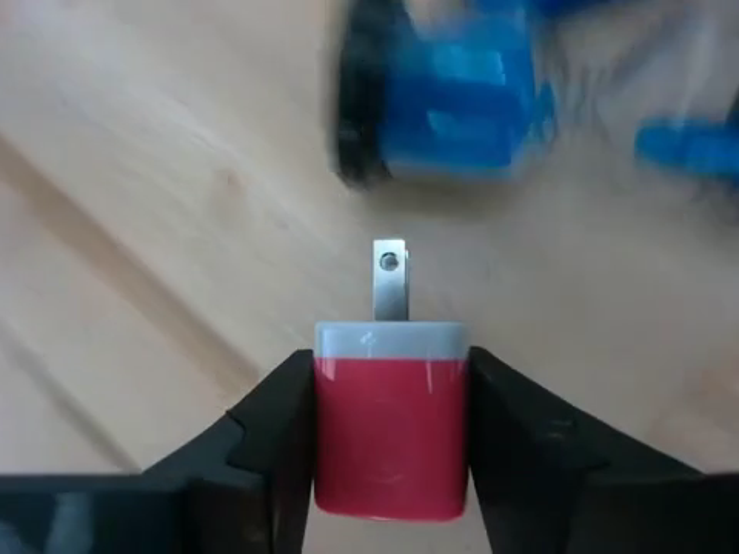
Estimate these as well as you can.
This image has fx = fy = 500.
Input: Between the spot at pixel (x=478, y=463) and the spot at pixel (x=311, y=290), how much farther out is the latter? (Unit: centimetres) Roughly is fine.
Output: 4 cm
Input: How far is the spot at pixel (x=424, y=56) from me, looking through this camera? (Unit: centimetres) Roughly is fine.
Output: 10 cm
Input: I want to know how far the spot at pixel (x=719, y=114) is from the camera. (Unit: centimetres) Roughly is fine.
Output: 13 cm
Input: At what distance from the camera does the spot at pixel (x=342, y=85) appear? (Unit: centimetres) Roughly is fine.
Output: 10 cm
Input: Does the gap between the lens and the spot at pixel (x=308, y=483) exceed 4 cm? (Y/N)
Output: Y
